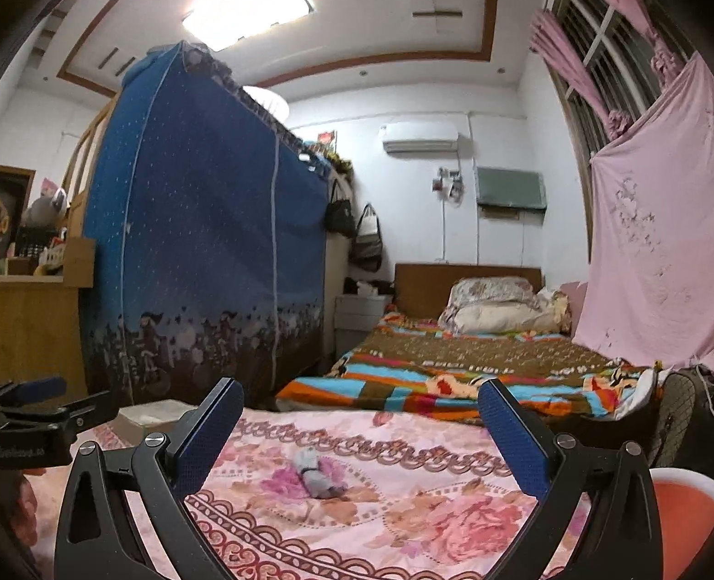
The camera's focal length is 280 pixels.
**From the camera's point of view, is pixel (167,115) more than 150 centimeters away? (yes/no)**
No.

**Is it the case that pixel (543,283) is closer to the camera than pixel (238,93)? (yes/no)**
No.

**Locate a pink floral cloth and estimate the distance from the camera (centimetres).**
(405,518), 17 centimeters

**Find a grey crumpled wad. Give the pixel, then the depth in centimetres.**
(316,476), 21 centimeters

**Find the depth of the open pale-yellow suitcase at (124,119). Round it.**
I can't spot any open pale-yellow suitcase.

